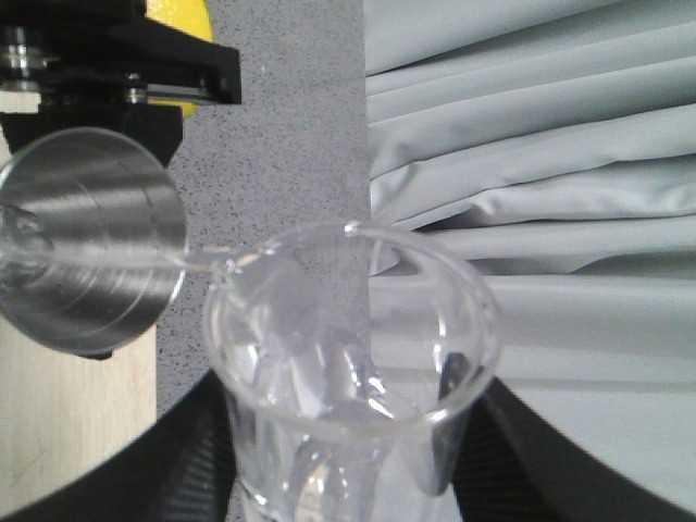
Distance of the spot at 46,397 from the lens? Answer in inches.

Roughly 9.9 inches

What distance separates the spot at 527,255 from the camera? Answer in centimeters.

Roughly 51.7 centimeters

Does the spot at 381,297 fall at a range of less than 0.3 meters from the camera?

Yep

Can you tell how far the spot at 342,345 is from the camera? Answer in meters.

Roughly 0.112 meters

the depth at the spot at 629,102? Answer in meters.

Roughly 0.483 meters

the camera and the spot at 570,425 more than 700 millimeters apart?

Nope

